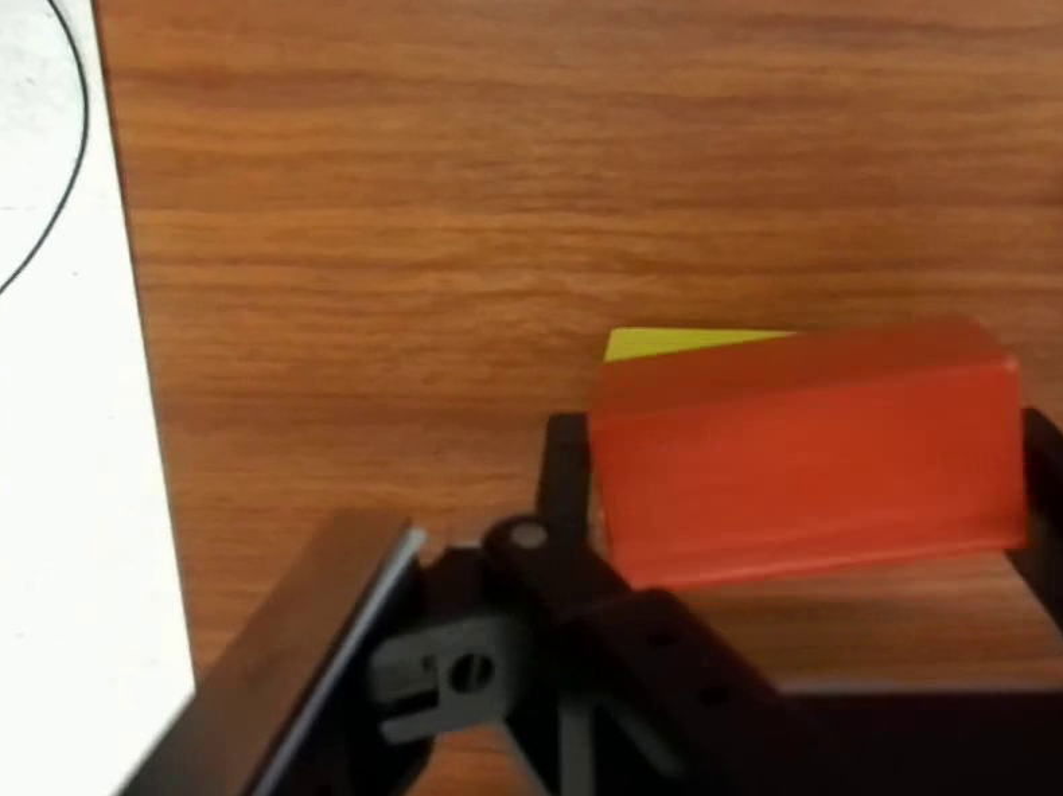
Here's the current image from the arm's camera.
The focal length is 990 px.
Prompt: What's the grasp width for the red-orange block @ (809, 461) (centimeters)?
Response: About 3.8 centimeters.

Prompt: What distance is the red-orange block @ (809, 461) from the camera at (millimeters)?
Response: About 140 millimeters.

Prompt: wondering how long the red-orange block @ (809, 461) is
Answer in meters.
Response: About 0.062 meters.

